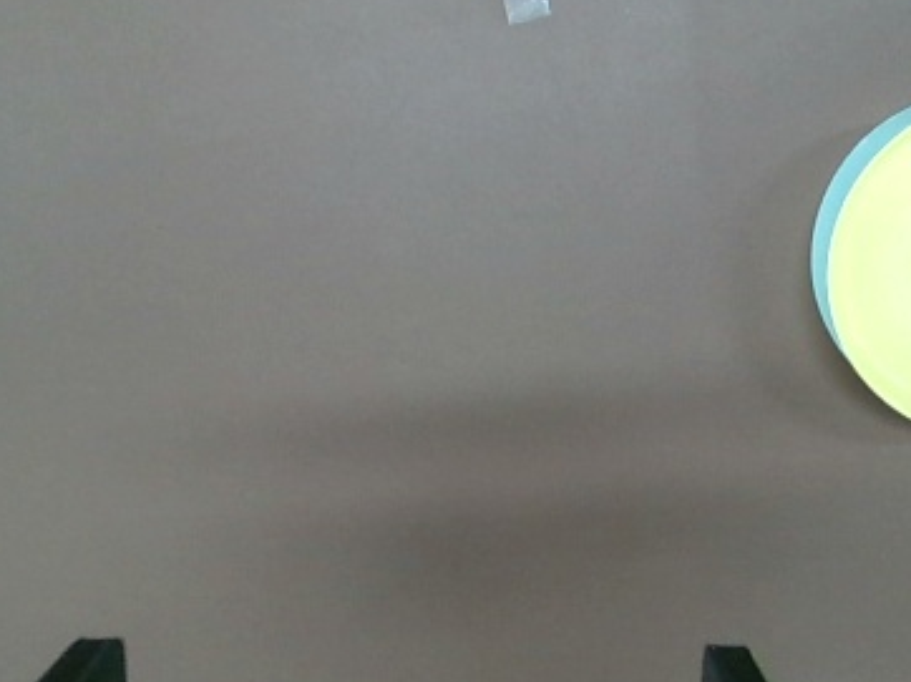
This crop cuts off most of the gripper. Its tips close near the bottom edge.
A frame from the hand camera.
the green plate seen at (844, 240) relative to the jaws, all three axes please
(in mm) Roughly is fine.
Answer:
Right: 204 mm, up: 62 mm and forward: 359 mm
